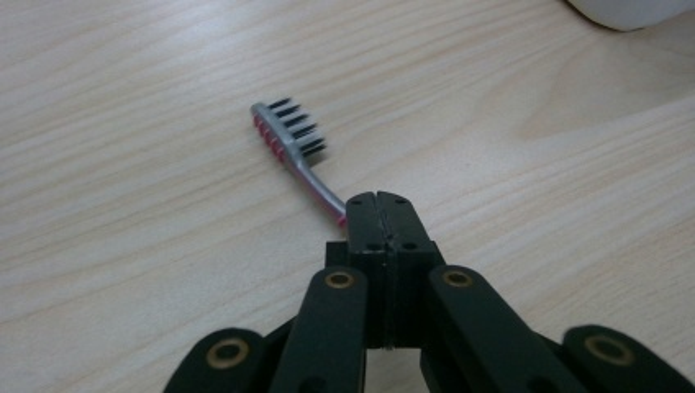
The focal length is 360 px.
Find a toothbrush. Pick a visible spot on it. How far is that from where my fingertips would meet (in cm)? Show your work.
Where the fingertips would meet: at (377, 220), depth ≈ 11.4 cm
Toothbrush: at (289, 141), depth ≈ 13.0 cm
Forward = object depth − fingertip depth = 13.0 − 11.4 = 1.6 cm
Right of the fingertips ≈ -3.1 cm
Down from the fingertips ≈ -2.8 cm
Distance = √(forward² + right² + down²) = √(1.6² + (-3.1)² + (-2.8)²) = 4.5 cm
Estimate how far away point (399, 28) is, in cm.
16.6
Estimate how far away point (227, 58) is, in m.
0.157
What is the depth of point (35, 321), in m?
0.111
